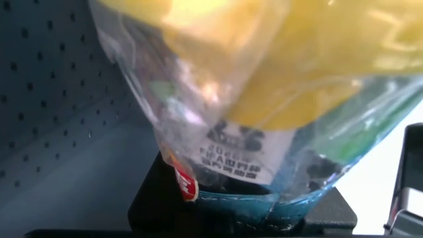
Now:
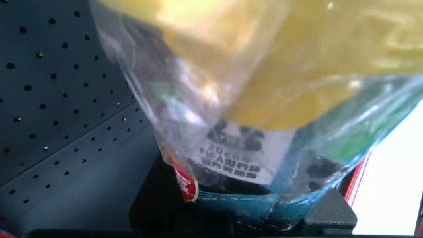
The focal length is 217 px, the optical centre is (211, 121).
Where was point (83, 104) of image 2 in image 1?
[51, 96]
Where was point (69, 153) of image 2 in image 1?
[39, 149]
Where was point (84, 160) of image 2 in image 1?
[57, 156]
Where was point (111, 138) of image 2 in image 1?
[85, 132]
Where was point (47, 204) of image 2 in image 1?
[18, 203]
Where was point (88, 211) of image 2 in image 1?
[65, 208]
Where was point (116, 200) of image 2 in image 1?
[95, 196]
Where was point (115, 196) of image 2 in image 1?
[94, 192]
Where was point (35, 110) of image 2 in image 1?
out of view
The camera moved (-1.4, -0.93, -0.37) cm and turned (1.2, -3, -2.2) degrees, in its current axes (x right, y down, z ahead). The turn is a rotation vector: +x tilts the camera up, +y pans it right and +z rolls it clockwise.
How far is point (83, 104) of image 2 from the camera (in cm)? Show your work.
In image 1: (51, 96)
Lens distortion: small
Without the rotation = (51, 96) rotated by (-1.2, 3, 2.2) degrees = (69, 96)
Shift in x = 69 - 83 = -14 px
Pixels from centre = 69 - 211 = -142 px
Depth = (focal length · move right - pixels from centre · move ahead) / shift = (217 · (-1.4) - (-142) · (-0.37)) / (-14) = (-303.8 - 52.54) / (-14) = -356.34 / (-14) = 25.5 cm
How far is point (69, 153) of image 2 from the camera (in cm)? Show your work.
In image 1: (39, 149)
Lens distortion: small
Without the rotation = (39, 149) rotated by (-1.2, 3, 2.2) degrees = (55, 146)
Shift in x = 55 - 69 = -14 px
Pixels from centre = 55 - 211 = -156 px
Depth = (focal length · move right - pixels from centre · move ahead) / shift = (217 · (-1.4) - (-156) · (-0.37)) / (-14) = (-303.8 - 57.72) / (-14) = -361.52 / (-14) = 25.8 cm
